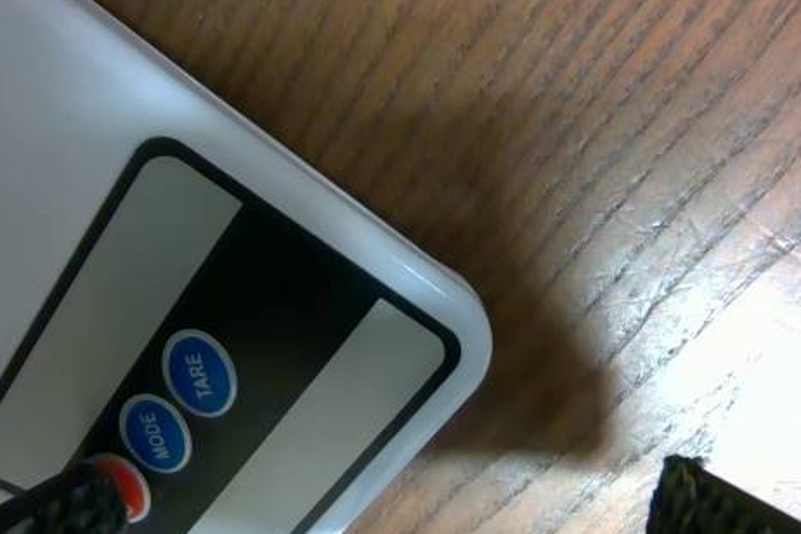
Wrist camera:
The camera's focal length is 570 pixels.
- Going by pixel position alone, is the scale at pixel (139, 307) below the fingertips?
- No.
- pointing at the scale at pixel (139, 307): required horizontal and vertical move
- Slide 3.5 cm left and 3.5 cm up.
